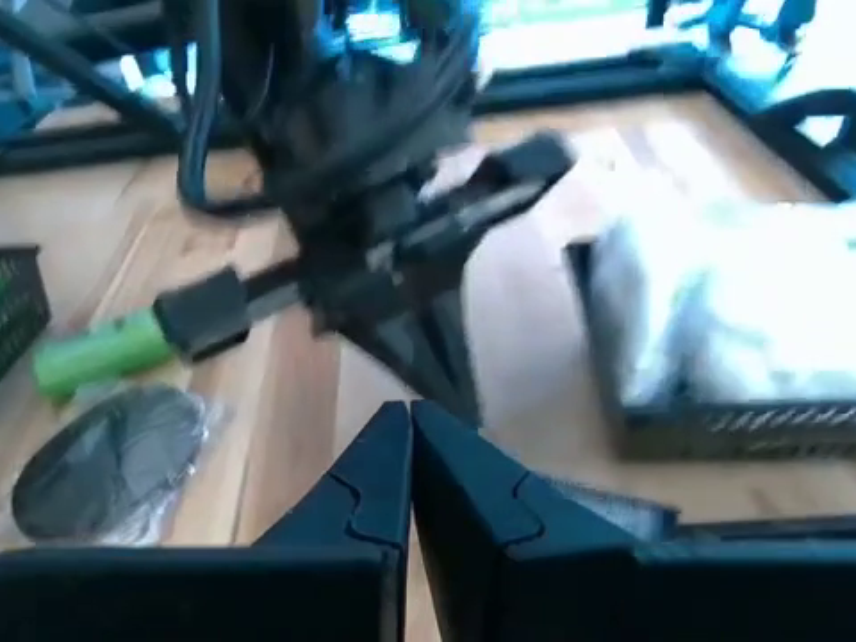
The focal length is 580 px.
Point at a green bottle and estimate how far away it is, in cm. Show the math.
Position in the image: (122, 348)
Endpoints: (91, 329), (108, 378)
Size in pixels = √((108 - 91)² + (378 - 329)²) = 52 px
Physical size ≈ 3.0 cm
Depth = focal length × physical size / size in pixels = 580 × 3.0 / 52 = 33.5 cm
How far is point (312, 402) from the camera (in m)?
0.313
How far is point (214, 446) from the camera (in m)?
0.299
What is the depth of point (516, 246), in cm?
39.5
